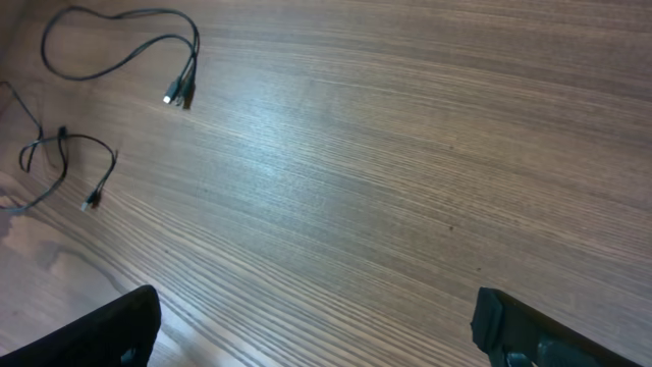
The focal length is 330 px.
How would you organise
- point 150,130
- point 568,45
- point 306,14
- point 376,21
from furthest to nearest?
1. point 150,130
2. point 306,14
3. point 376,21
4. point 568,45

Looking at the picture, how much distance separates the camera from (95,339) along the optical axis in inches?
2.67

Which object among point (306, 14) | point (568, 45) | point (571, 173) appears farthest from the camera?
point (306, 14)

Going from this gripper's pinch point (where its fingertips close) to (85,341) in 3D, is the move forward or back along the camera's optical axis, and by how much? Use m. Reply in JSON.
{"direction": "back", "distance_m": 0.030}

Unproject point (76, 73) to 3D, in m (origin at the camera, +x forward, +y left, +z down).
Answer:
(0.542, 0.407, -0.181)

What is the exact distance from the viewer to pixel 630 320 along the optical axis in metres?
0.278

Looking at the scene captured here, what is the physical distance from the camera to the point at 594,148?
30.8cm

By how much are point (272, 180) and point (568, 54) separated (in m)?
0.341

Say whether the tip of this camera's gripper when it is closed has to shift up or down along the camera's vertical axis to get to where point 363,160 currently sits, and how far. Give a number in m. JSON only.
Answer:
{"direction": "up", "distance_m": 0.060}

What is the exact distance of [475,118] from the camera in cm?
34.5

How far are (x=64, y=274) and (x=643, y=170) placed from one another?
0.696m

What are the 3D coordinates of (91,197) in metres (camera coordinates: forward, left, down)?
(0.479, 0.338, 0.021)

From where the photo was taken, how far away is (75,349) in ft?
0.205

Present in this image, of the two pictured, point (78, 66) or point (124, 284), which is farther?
point (78, 66)

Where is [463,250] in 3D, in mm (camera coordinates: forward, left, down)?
(325, -138, 66)

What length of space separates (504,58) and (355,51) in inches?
6.49

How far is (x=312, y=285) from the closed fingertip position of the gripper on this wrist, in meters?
0.278

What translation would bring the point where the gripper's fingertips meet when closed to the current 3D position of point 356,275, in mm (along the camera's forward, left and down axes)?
(256, -35, 64)

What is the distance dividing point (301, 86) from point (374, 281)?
0.248 metres

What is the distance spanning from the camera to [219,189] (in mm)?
419

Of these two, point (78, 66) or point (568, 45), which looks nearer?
point (568, 45)

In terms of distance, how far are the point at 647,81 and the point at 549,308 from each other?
0.230 meters

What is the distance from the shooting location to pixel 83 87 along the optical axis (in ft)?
1.740

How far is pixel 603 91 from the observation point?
1.032ft

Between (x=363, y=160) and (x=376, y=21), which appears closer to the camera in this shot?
(x=363, y=160)

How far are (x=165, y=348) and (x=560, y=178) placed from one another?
47.5 cm

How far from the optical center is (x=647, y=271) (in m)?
0.281
